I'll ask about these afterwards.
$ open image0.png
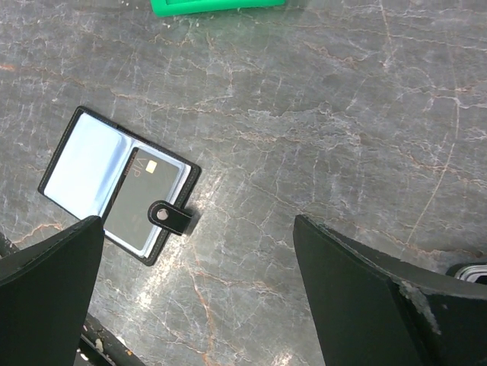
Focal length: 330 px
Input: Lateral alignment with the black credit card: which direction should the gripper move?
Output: Left.
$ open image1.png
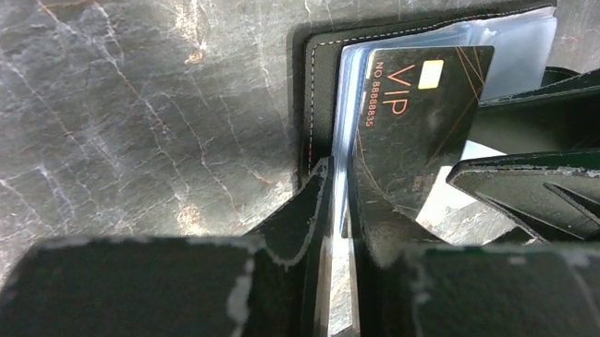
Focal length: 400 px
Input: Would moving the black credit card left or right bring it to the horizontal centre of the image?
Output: Left.
